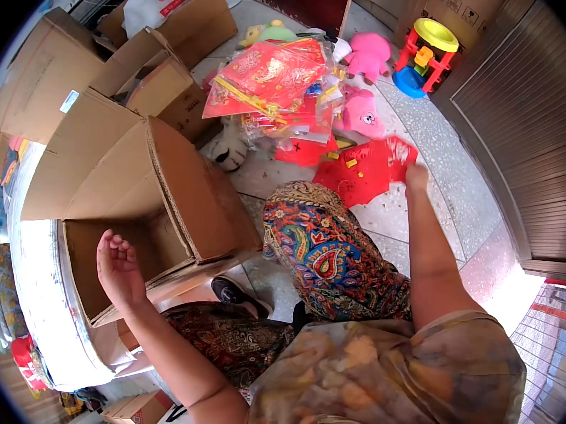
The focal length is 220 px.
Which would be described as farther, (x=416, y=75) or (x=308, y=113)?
(x=416, y=75)

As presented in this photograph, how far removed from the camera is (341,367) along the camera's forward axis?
19.6cm

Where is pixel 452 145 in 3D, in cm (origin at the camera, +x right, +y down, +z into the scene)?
(68.5, -28.3, 65.9)

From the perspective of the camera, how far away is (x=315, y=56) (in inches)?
17.67

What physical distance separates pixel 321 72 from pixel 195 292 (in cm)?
79.7

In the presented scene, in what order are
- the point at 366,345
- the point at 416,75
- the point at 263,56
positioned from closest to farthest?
the point at 366,345 < the point at 263,56 < the point at 416,75

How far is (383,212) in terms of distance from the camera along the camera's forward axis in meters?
0.674

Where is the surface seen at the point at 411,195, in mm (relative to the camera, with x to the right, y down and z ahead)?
(254, -35, 379)

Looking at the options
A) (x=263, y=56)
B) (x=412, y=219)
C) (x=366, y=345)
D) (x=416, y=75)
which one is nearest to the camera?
(x=366, y=345)

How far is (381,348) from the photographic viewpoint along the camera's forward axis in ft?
0.630

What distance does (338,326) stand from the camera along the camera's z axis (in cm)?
28.0

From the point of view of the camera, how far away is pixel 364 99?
63.4 cm

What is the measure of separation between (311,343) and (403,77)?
991mm

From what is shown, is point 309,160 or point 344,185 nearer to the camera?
point 309,160

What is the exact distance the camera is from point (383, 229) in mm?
670

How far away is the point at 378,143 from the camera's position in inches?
25.43

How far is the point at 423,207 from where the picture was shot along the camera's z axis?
34.8 centimetres

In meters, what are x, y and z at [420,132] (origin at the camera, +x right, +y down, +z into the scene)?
(0.529, -0.320, 0.683)

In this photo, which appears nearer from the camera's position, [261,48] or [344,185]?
[261,48]

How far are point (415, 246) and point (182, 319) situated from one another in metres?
0.430

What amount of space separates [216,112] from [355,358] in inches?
23.13

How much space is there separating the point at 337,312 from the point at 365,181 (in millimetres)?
477

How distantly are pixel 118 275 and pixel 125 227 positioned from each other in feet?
2.369
